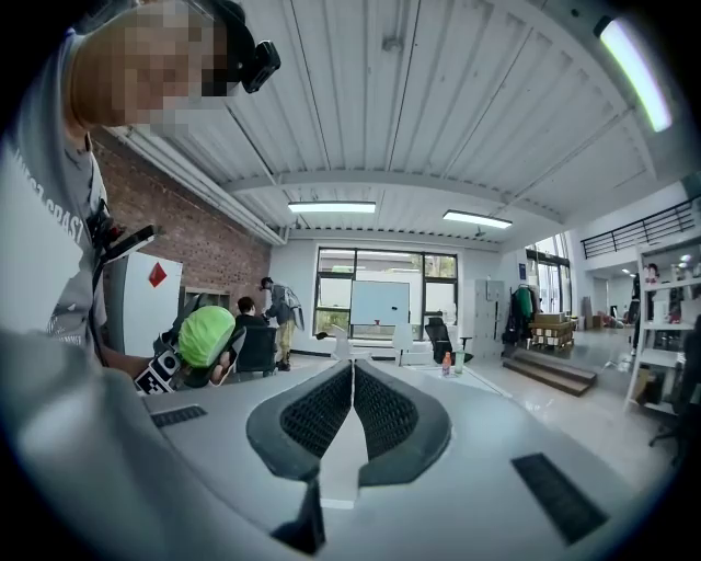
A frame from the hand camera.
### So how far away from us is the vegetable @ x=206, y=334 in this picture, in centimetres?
17 centimetres

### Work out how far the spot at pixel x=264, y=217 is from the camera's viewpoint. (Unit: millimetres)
3121 millimetres

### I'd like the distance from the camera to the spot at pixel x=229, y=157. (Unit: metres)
1.47 metres

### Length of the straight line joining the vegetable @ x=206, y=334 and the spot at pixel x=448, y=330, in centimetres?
370 centimetres

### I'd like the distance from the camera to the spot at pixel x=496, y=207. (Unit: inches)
82 inches

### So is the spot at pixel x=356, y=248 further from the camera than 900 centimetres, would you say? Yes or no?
no

